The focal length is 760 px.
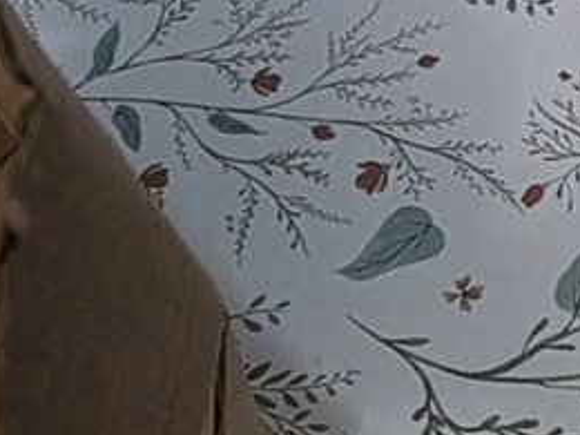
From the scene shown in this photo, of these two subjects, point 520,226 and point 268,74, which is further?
point 268,74

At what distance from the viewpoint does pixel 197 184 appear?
10.31 inches

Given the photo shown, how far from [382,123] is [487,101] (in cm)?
3.6

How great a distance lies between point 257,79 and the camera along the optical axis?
0.27 meters

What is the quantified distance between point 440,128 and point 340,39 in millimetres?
53

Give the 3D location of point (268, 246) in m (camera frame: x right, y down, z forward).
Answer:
(-0.007, 0.009, 0.246)

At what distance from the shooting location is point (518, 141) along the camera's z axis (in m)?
0.24

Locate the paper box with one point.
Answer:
[90,340]

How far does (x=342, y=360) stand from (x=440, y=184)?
63 mm

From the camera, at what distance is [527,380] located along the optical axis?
0.688 ft

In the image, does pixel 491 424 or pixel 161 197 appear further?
pixel 161 197

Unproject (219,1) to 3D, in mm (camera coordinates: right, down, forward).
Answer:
(-27, -86, 293)

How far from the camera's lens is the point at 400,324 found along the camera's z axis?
0.23 m

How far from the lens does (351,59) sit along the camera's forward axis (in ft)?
0.87

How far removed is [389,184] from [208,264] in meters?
0.06

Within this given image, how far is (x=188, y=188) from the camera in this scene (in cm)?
26.2

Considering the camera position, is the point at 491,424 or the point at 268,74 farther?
the point at 268,74

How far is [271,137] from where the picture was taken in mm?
262
